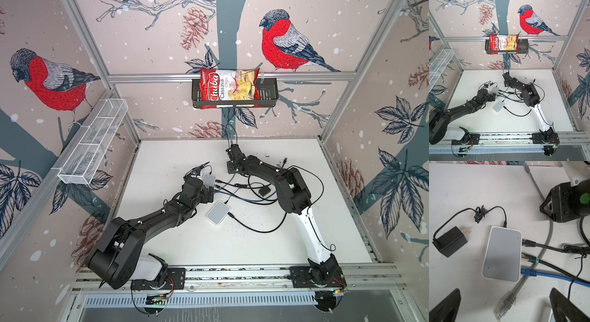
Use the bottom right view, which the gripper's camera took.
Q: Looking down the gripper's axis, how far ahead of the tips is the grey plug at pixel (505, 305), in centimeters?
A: About 3.0 cm, forward only.
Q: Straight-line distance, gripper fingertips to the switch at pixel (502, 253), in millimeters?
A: Around 87 mm to the switch at pixel (502, 253).
